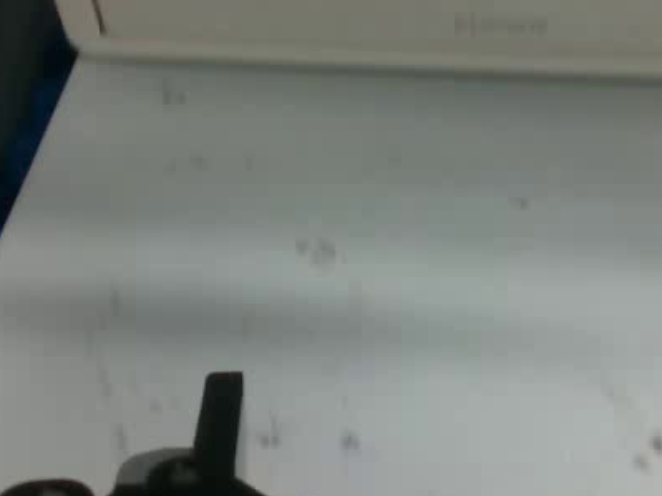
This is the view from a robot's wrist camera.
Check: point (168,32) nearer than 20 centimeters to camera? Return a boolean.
false

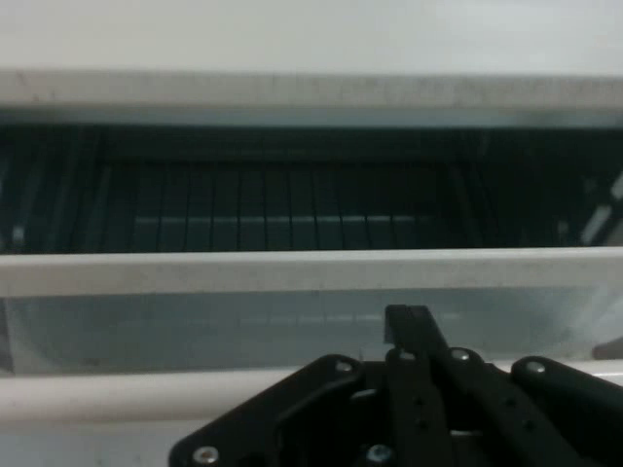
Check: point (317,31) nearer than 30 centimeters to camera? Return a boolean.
true

